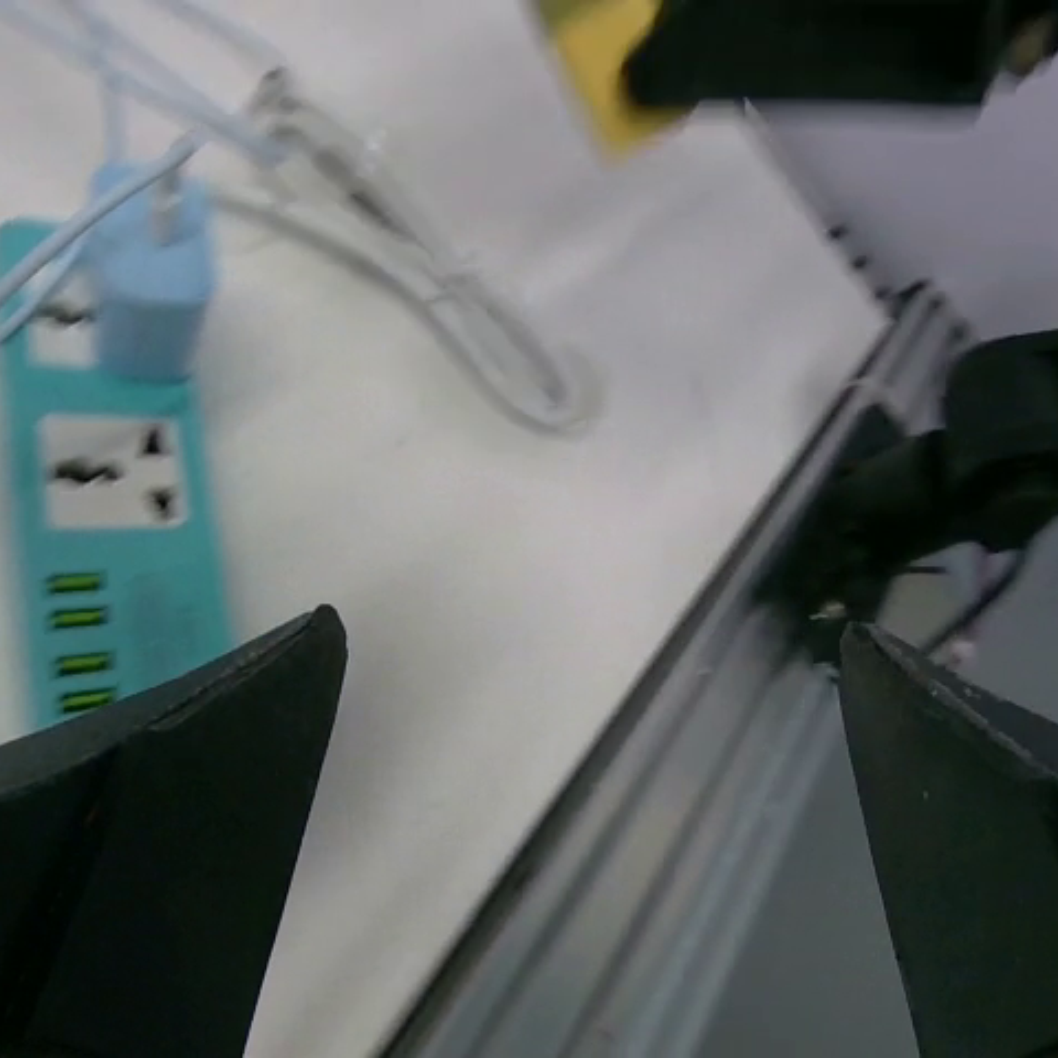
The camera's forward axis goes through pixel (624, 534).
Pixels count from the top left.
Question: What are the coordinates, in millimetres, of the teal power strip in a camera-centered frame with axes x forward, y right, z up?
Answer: 227, -133, -18

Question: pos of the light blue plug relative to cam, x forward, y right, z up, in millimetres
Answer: 219, -120, 64

